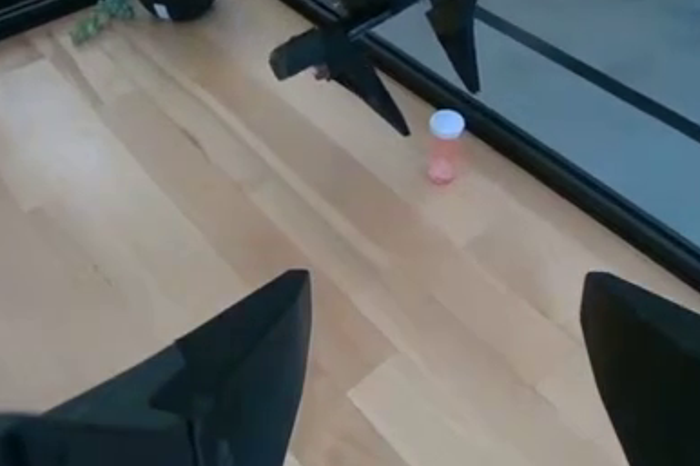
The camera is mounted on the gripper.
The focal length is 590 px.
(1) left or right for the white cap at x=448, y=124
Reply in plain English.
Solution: Looks like right.
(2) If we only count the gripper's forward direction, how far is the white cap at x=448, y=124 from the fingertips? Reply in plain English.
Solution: Looks like 35.4cm.
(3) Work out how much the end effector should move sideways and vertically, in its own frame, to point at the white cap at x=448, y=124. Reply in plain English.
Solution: Move 3.3cm right and 3.9cm down.
